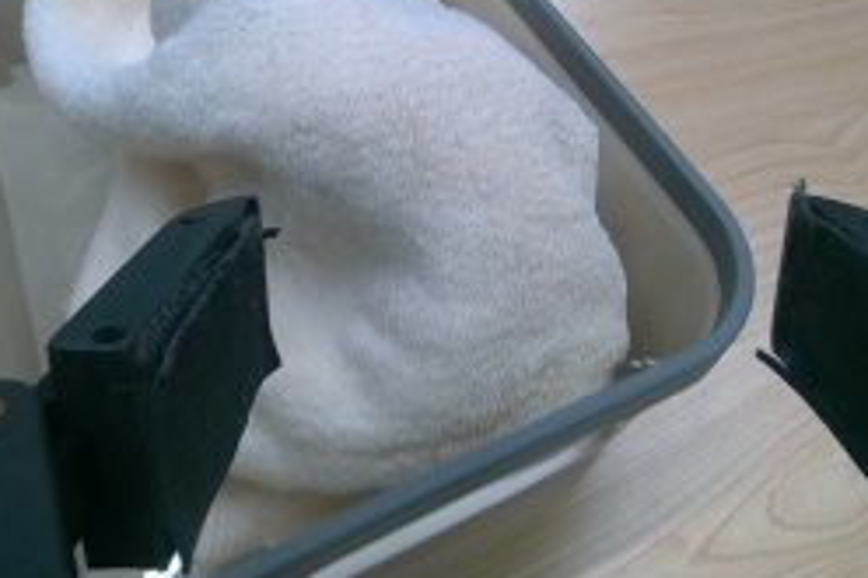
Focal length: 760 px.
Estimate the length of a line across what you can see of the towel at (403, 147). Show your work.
Actual size ≈ 14.6 cm
Edges: (106, 205), (584, 113)
Size in pixels = √((584 - 106)² + (205 - 113)²) = 487 px
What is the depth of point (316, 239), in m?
0.186
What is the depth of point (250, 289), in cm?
9.3
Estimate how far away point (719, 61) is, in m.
0.389
